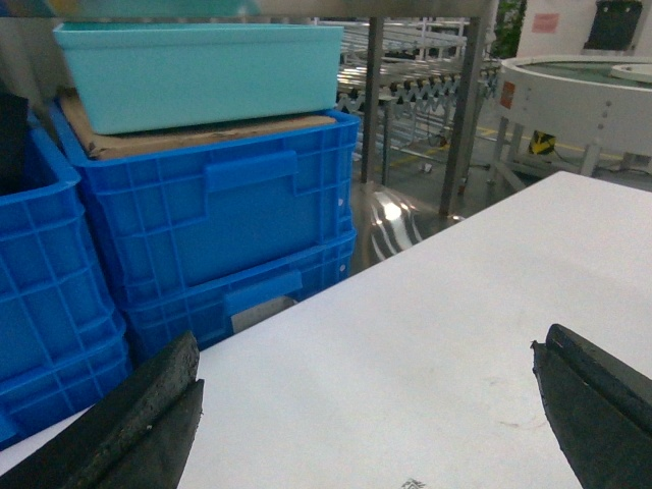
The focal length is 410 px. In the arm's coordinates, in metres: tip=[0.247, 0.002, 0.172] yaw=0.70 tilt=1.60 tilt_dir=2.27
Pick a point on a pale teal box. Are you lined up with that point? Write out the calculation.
Pale teal box: pixel (195, 71)
Where the gripper would land if lowered straight down: below the picture
Gap right in the picture ≈ -0.157 m
Gap up in the picture ≈ 0.408 m
Picture right, in the arm's axes = (cos(yaw), sin(yaw)) = (cos(0.70), sin(0.70)) = (0.765, 0.644)
Picture up, in the arm's axes = (-sin(yaw), cos(yaw)) = (-0.644, 0.765)
Move = gap right · picture right + gap up · picture up = -0.157 · (0.765, 0.644) + 0.408 · (-0.644, 0.765) = (-0.383, 0.211) m
Target = tip + move = (0.247, 0.002) + (-0.383, 0.211) = (-0.136, 0.213) m
Distance to move = √((-0.383)² + 0.211²) = 0.437 m
Lined up (within 0.02 m)? 0.437 ≥ 0.02, so no
